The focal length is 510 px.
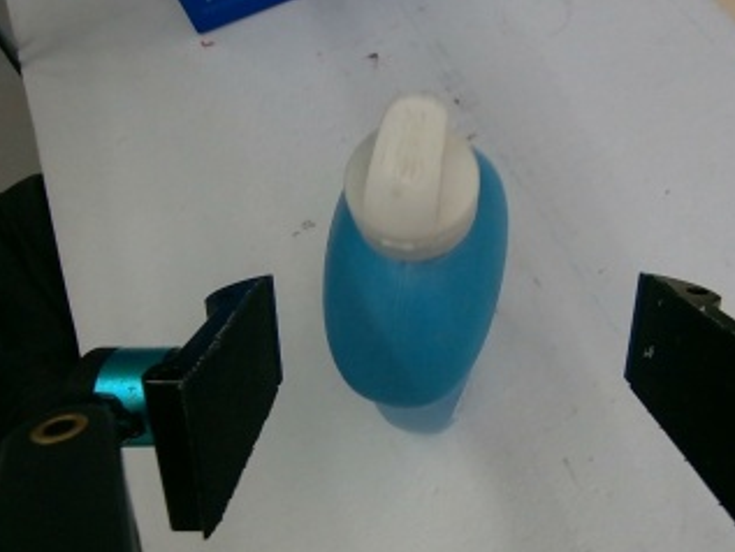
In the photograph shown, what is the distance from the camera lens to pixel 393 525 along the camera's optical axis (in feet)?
0.875

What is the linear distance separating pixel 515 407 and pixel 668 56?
0.273 m

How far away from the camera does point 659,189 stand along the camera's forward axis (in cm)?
31.0

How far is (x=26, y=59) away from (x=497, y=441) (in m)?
0.468

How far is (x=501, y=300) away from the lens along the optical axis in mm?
299

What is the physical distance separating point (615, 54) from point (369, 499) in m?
0.341

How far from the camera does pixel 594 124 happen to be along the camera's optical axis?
33.3cm

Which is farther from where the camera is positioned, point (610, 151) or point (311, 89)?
point (311, 89)

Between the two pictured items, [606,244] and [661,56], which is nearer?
[606,244]

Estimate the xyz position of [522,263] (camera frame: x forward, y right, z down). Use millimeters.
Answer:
(306, 96, -8)

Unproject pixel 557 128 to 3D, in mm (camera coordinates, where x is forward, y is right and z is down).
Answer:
(335, 130, -101)

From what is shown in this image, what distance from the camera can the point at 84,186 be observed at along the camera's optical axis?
374 millimetres

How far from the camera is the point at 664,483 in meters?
0.254

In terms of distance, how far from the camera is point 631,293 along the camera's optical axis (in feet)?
0.950

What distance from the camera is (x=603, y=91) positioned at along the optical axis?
13.41 inches

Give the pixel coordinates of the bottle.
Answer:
(413,302)

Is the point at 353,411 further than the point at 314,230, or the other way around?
the point at 314,230

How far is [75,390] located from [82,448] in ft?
0.061
